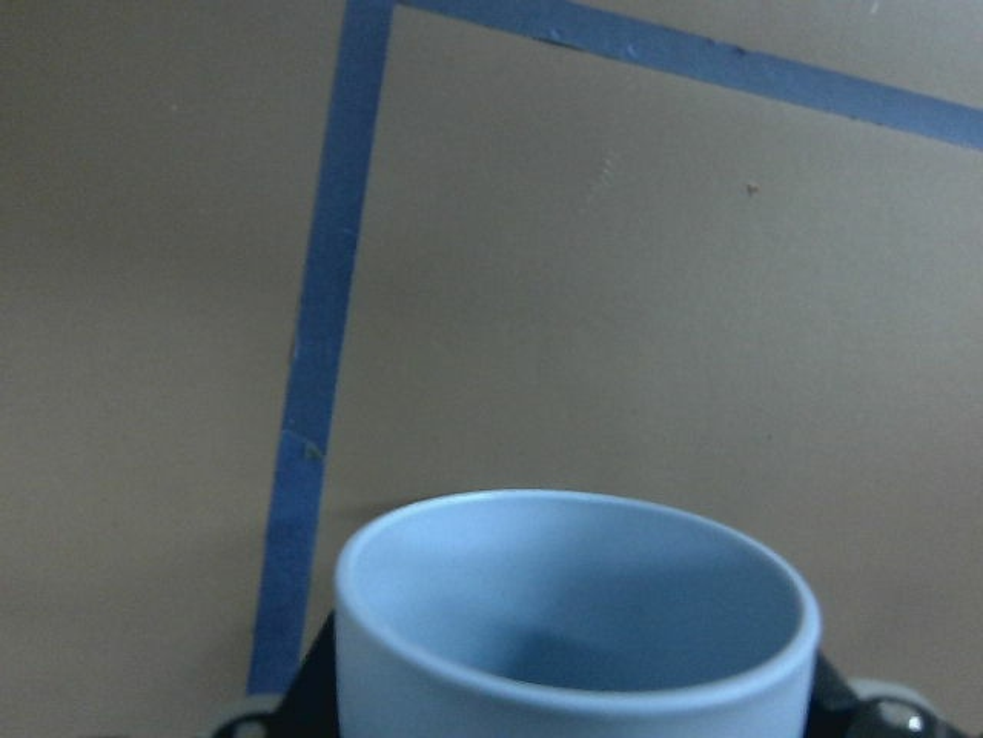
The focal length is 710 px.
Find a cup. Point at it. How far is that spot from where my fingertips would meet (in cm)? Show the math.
Where the fingertips would meet: at (547, 628), depth ≈ 16.0 cm
Cup: at (503, 614), depth ≈ 14.5 cm
Forward = object depth - fingertip depth = 14.5 - 16.0 = -1.5 cm
Right of the fingertips ≈ -1.0 cm
Down from the fingertips ≈ -0.8 cm
Total distance = sqrt(forward^2 + right^2 + down^2) = sqrt((-1.5)^2 + (-1.0)^2 + (-0.8)^2) = 2.0 cm
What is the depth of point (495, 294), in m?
0.156
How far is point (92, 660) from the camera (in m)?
0.142
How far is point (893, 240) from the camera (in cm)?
17.5
